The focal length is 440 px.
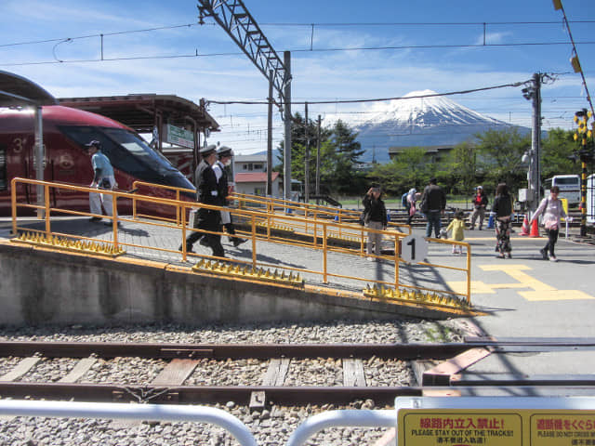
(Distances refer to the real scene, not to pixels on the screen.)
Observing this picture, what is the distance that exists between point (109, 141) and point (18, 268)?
4872mm

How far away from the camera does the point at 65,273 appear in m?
6.44

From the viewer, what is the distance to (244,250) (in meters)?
8.82

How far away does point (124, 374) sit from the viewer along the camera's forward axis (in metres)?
4.82

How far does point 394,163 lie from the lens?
62594 mm

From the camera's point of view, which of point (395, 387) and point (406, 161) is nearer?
point (395, 387)

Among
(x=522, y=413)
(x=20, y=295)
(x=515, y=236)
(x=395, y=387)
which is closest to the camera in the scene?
(x=522, y=413)

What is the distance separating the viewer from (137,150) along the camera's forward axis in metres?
10.9

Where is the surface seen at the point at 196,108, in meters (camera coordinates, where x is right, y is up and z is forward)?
(-4.38, 4.99, 19.23)

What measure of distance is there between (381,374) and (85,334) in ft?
13.3

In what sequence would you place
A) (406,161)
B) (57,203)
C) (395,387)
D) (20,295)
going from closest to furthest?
1. (395,387)
2. (20,295)
3. (57,203)
4. (406,161)

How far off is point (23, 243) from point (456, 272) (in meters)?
7.79

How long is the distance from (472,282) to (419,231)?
7.71 ft

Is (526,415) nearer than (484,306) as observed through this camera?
Yes

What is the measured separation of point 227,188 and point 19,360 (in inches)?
155

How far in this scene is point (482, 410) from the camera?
5.54 feet

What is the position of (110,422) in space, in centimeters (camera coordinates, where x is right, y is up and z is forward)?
(-161, -172, 381)

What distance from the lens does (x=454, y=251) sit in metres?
11.0

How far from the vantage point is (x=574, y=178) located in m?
34.7

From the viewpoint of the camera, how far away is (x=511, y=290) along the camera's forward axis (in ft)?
25.0

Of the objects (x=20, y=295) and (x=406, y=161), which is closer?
(x=20, y=295)

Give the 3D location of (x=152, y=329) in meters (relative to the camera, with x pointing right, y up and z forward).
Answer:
(-2.01, -1.48, 6.15)

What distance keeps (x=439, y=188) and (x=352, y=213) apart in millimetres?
2279
